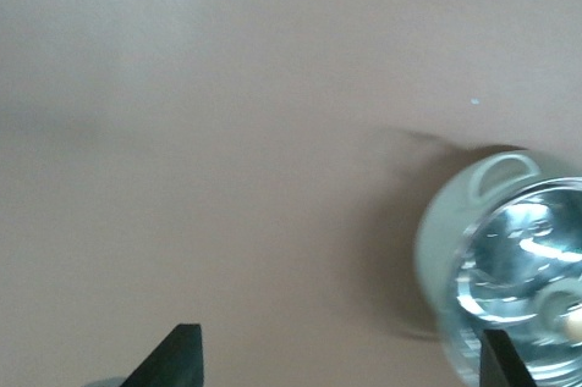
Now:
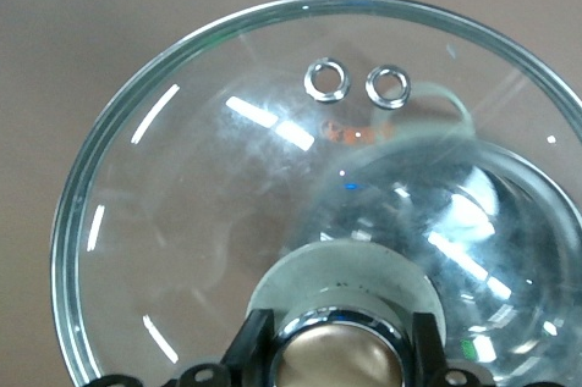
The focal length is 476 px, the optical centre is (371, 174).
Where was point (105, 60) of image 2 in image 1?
[217, 220]
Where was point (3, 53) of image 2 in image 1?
[134, 250]
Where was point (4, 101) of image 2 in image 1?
[150, 285]
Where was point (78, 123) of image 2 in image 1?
[215, 275]
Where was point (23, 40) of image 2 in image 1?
[147, 234]
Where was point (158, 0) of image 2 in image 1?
[240, 159]
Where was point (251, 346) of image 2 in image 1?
on the gripper
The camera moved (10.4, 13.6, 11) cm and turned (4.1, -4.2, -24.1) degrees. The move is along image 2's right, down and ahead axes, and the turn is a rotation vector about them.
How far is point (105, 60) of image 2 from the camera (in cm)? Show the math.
In image 1: (217, 220)
Lens distortion: small
Without the rotation = (217, 220) rotated by (-4.1, 4.2, 24.1) degrees = (241, 193)
Shift in x = 241 - 105 = 136 px
Pixels from centre = 241 - 371 = -130 px
Depth = (focal length * move right - pixels from centre * move ahead) / shift = (476 * 10.4 - (-130) * 11) / 136 = (4950.4 - (-1430)) / 136 = 6380.4 / 136 = 46.9 cm
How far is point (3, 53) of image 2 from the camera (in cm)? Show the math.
In image 1: (134, 250)
Lens distortion: small
Without the rotation = (134, 250) rotated by (-4.1, 4.2, 24.1) degrees = (157, 187)
Shift in x = 157 - 3 = 154 px
Pixels from centre = 157 - 371 = -214 px
Depth = (focal length * move right - pixels from centre * move ahead) / shift = (476 * 10.4 - (-214) * 11) / 154 = (4950.4 - (-2354)) / 154 = 7304.4 / 154 = 47.4 cm
